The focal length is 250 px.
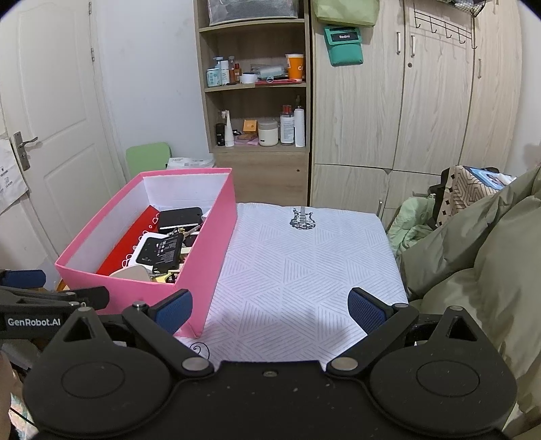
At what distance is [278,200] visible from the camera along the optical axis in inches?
50.50

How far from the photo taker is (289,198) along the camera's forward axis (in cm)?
126.1

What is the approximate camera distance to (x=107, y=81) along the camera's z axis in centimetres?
121.7

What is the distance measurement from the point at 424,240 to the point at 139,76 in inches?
67.64

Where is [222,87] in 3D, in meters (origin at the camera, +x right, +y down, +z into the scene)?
(-0.207, -0.655, 0.993)

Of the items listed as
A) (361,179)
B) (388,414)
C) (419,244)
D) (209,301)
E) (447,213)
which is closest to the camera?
(388,414)

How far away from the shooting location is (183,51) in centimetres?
112.7

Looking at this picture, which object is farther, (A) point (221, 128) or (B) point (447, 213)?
(A) point (221, 128)

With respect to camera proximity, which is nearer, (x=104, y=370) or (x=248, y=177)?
(x=104, y=370)

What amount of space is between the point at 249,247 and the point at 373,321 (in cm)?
34.4

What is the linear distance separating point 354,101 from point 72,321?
3.623 feet

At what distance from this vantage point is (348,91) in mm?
877

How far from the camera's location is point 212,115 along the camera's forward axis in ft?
3.741

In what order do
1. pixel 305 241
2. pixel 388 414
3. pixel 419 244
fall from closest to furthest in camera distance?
pixel 388 414 < pixel 305 241 < pixel 419 244

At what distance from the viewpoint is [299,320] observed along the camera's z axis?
311mm

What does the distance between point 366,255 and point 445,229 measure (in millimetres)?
239

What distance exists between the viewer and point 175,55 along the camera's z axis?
45.00 inches

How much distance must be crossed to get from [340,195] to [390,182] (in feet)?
0.861

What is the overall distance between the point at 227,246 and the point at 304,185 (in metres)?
0.853

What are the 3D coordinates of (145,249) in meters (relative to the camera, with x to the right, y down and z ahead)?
(-0.210, 0.031, 0.397)

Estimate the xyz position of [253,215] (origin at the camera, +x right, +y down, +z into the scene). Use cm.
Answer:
(-2.9, -3.5, 51.8)

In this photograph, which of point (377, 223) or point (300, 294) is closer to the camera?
point (300, 294)

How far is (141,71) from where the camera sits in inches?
47.10
